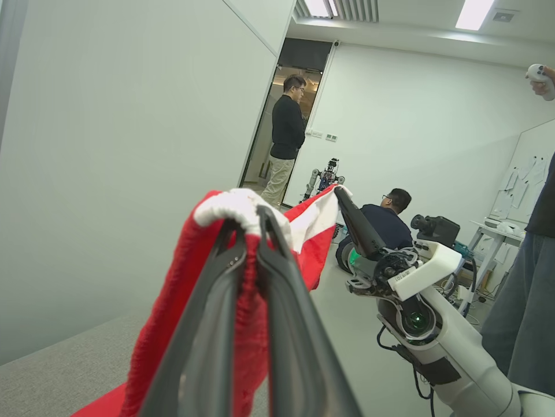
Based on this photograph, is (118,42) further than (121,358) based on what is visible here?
Yes

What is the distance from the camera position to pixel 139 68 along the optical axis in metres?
0.674

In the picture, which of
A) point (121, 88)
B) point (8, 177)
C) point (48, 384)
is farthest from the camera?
point (121, 88)

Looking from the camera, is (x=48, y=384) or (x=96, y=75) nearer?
(x=48, y=384)

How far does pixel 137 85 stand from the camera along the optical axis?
2.266 ft

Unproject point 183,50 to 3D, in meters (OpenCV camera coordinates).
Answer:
(-0.272, -0.463, 0.780)

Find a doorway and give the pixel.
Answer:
(263,139)

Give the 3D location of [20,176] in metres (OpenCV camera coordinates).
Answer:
(-0.532, -0.065, 0.512)

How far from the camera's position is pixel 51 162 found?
56.6 centimetres

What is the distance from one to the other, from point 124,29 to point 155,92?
184 millimetres

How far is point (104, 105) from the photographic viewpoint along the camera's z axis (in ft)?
2.063

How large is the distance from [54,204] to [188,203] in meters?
0.492

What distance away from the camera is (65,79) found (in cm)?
52.2

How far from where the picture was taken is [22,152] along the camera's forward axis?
0.501m

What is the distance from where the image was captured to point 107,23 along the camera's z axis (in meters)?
0.549

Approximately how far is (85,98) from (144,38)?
0.715ft

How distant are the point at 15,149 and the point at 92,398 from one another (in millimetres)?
486

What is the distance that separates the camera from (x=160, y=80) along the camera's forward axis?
752mm
